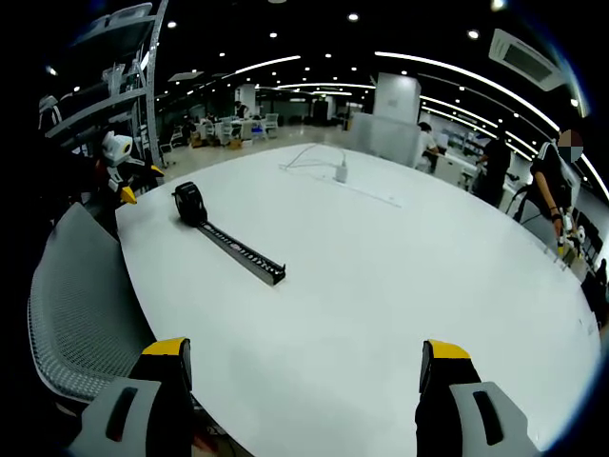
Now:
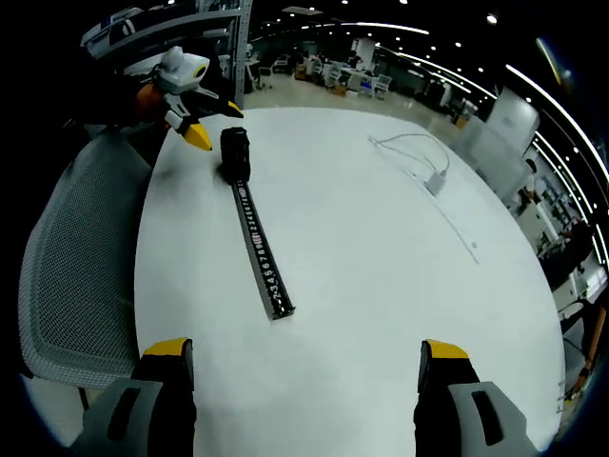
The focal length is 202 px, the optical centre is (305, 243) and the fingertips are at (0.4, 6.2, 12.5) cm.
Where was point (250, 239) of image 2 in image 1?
[231, 248]
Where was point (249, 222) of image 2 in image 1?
[224, 240]
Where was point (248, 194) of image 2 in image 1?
[213, 226]
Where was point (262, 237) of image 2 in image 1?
[238, 244]
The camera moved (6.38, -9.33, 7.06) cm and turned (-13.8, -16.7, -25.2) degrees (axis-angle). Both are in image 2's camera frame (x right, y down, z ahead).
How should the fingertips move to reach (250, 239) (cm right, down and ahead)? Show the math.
In image 1: (231, 248)
Lens distortion: small
Without the rotation = (231, 248) rotated by (13.8, 16.7, 25.2) degrees = (305, 182)
Shift in y = 182 − 239 = -57 px
Pixels from centre = 182 − 243 = -61 px
Depth = (focal length × move down − pixels from centre × move ahead) ÷ shift = (202 × (-9.33) − (-61) × 7.06) ÷ (-57) = (-1884.66 − (-430.66)) ÷ (-57) = -1454 ÷ (-57) = 25.5 cm
Right of the camera = (x − centre x) × depth ÷ focal length = (250 − 305) × 25.5 ÷ 202 = -6.9 cm
Down from the camera = (y − centre y) × depth ÷ focal length = (239 − 243) × 25.5 ÷ 202 = -0.5 cm
From the fingertips = (right, down, depth) − fingertips = (-6.9, -0.5, 25.5) − (0.4, 6.2, 12.5) = (-7.3, -6.7, 13.0) cm
Is that point where the fingertips would close? no
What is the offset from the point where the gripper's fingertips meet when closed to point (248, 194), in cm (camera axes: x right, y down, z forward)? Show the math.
In image 1: (213, 226)
Lens distortion: too large to triangulate
Depth by eye ≈ 29.7 cm
Right of the camera ≈ -8.7 cm
Down from the camera ≈ -7.6 cm
From the fingertips = (right, down, depth) − fingertips = (-8.7, -7.6, 29.7) − (0.4, 6.2, 12.5) = (-9.1, -13.8, 17.2) cm
Is that point where the fingertips would close? no
